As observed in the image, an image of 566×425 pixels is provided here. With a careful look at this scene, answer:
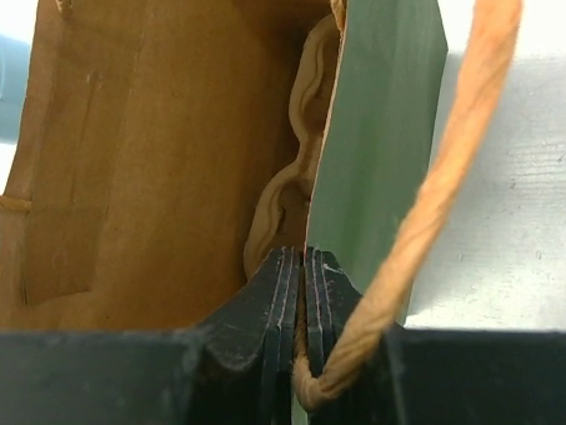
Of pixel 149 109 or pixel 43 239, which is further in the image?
pixel 149 109

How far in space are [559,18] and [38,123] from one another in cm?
33.9

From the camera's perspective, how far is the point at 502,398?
1.17 inches

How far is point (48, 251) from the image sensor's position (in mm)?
197

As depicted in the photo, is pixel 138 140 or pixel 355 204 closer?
pixel 355 204

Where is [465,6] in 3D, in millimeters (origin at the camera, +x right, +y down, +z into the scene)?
(141, -158, 361)

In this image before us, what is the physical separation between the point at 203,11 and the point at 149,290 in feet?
0.475

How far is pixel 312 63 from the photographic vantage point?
333 mm

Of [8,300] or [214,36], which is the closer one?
[8,300]

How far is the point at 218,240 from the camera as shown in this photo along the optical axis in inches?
11.79

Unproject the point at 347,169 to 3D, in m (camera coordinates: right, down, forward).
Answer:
(0.021, -0.014, 0.156)

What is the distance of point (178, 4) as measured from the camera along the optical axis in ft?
0.764

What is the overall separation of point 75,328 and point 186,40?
0.144 metres

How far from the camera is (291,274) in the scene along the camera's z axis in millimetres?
119

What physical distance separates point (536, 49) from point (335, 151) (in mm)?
272

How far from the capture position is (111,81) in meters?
0.209

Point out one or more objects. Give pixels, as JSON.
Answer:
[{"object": "cord handle", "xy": [457, 129]}]

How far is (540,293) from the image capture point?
332mm
